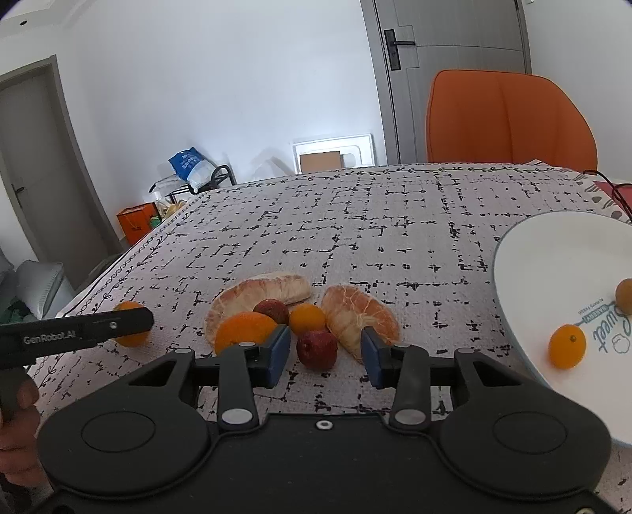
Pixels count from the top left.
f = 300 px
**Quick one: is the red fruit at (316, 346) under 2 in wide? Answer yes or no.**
Yes

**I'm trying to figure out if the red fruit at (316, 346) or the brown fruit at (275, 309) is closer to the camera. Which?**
The red fruit, it seems.

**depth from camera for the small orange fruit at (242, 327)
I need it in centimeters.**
It's about 16.2 cm away.

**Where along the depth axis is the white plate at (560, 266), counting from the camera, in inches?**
Its depth is about 6.7 in.

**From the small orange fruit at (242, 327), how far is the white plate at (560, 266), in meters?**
Around 0.229 m, point to point.

